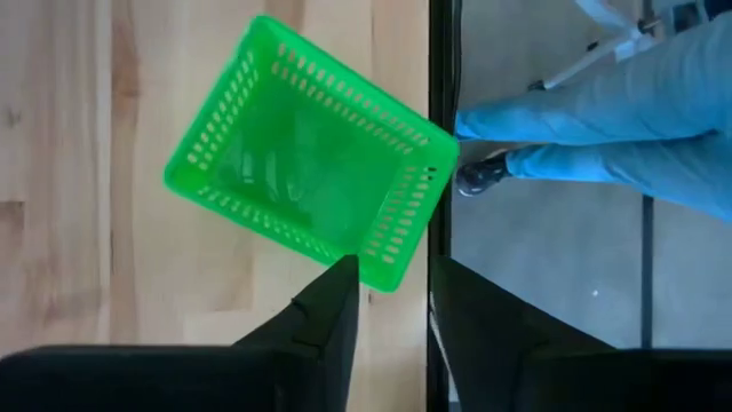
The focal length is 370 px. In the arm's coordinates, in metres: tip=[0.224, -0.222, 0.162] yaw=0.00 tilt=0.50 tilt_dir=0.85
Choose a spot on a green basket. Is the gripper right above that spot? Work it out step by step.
Green basket: at (309, 158)
Where the gripper would land: (312, 243)
Error right in the image ~ 0.006 m
Error up in the image ~ 0.063 m
Image right, in the arm's axes = (cos(yaw), sin(yaw)) = (cos(0.00), sin(0.00)) = (1.000, 0.000)
Image up, in the arm's axes = (-sin(yaw), cos(yaw)) = (0.000, 1.000)
Move = error right * image right + error up * image up = 0.006 * (1.000, 0.000) + 0.063 * (0.000, 1.000) = (0.006, 0.063) m
Goal = tip + move = (0.224, -0.222) + (0.006, 0.063) = (0.230, -0.159) m
Distance to move = sqrt(0.006**2 + 0.063**2) = 0.063 m
Lined up (within 0.02 m)? 0.063 >= 0.02, so no
